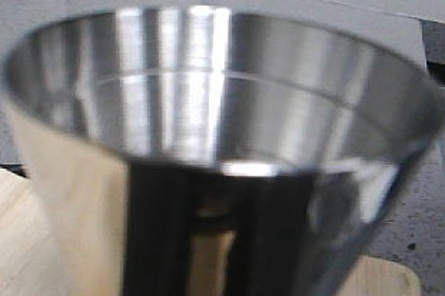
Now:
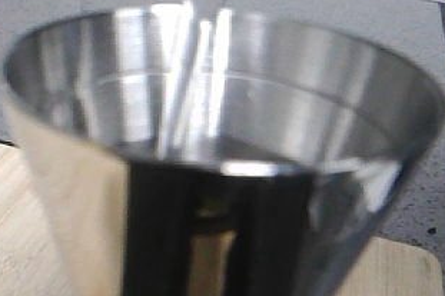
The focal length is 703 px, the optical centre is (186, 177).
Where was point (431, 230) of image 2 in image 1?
[411, 246]
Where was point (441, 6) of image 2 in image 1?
[421, 23]
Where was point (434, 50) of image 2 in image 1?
hidden
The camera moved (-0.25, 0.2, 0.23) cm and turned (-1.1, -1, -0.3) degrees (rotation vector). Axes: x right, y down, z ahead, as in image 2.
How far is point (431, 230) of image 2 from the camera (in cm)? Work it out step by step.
In image 1: (411, 246)
Lens distortion: small
Without the rotation = (411, 246) rotated by (1.1, 1, 0.3) degrees = (424, 234)
Disparity in x = 424 - 431 = -7 px, too small to triangulate
Depth ≈ 31.8 cm
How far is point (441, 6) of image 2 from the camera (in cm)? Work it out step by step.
In image 1: (421, 23)
Lens distortion: small
Without the rotation = (421, 23) rotated by (1.1, 1, 0.3) degrees = (437, 9)
Disparity in x = 437 - 441 = -4 px, too small to triangulate
Depth ≈ 66.4 cm
